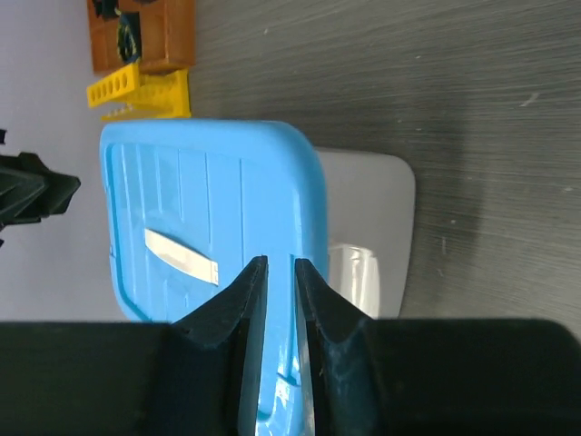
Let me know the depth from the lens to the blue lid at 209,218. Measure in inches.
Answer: 10.8 inches.
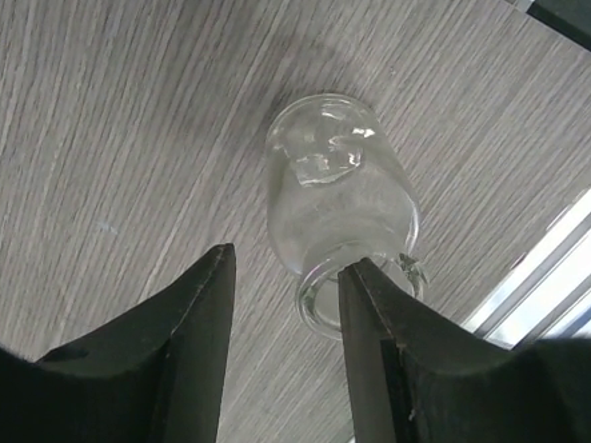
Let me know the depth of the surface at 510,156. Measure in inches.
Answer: 8.3 inches.
